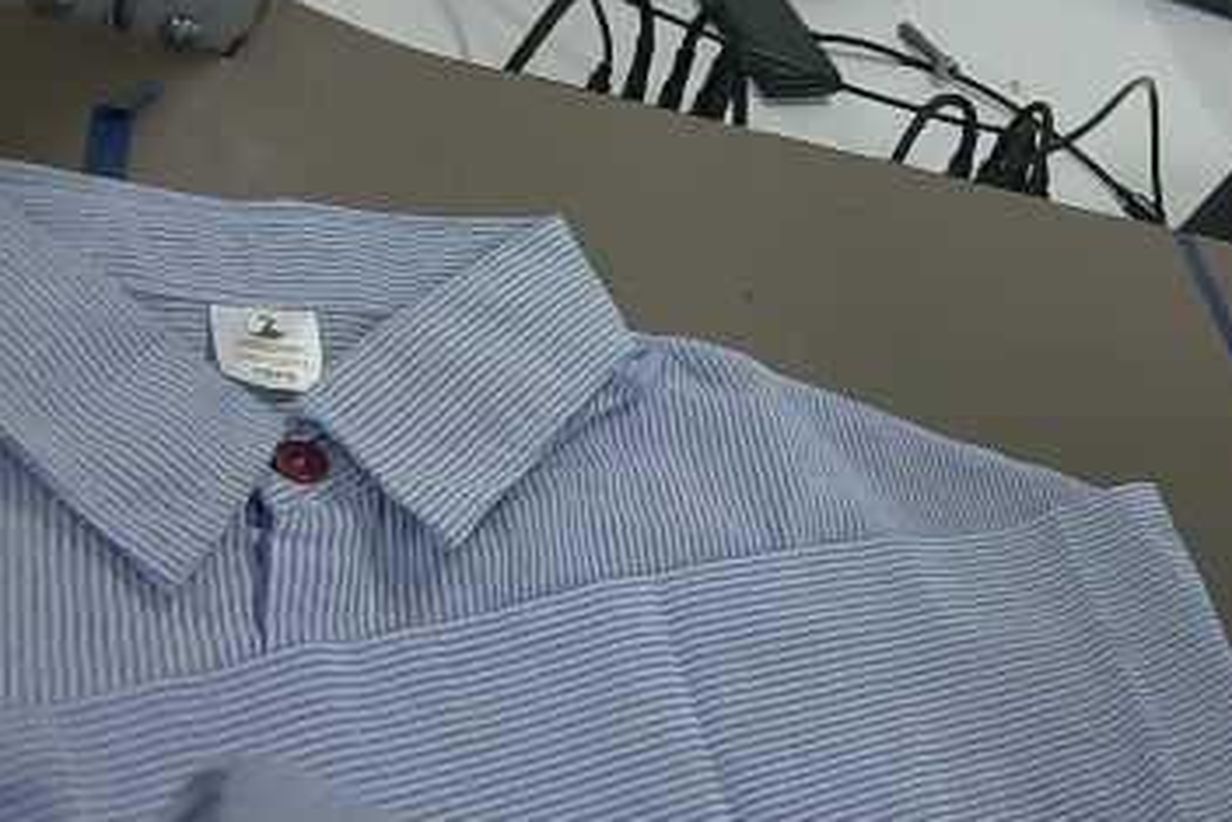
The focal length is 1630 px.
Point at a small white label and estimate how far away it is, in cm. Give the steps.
Pixel: (264, 348)
Edges: (215, 348), (320, 348)
Size in pixels = 320 - 215 = 105 px
True size ≈ 2.5 cm
Depth = focal length × true size / size in pixels = 1630 × 2.5 / 105 = 38.8 cm
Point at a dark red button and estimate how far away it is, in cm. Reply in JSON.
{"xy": [302, 463], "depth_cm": 37.4}
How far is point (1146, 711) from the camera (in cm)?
44.6
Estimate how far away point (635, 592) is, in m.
0.390
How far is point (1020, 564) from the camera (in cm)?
47.2
